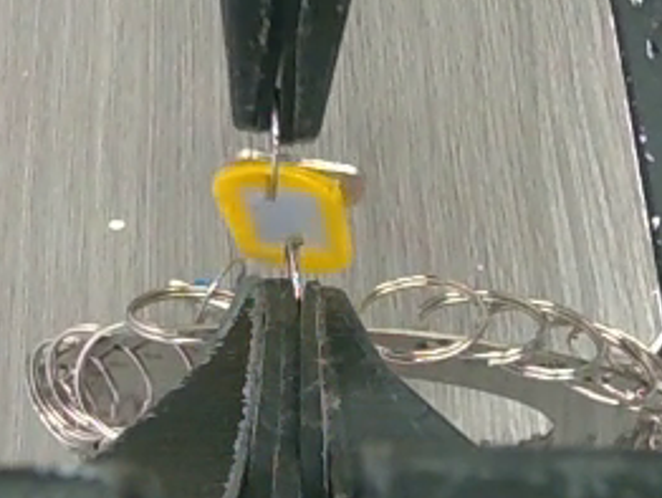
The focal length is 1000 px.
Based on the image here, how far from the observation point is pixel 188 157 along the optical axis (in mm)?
373

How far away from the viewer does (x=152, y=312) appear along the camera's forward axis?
0.355 meters

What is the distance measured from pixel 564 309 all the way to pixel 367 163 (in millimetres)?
88

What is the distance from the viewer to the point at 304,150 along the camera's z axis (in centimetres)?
36.3

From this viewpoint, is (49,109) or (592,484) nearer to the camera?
(592,484)

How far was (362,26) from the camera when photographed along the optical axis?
37.8cm

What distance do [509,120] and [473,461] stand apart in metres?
0.330

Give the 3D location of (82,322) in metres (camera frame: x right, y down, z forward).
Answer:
(-0.090, 0.026, 0.358)

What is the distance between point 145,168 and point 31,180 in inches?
1.82

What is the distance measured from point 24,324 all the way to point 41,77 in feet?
0.337

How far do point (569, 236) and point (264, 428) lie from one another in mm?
262

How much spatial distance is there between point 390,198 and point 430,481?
320 millimetres

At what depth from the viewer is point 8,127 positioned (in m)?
0.390

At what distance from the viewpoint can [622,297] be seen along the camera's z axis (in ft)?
1.077

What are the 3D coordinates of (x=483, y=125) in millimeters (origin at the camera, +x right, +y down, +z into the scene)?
(55, -45, 356)

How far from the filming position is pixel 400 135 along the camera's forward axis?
0.360 metres

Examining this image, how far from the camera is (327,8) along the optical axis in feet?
0.444

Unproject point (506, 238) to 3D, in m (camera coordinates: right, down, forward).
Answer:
(0.060, -0.004, 0.341)

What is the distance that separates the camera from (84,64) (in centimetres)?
39.4

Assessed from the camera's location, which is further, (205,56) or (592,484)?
(205,56)
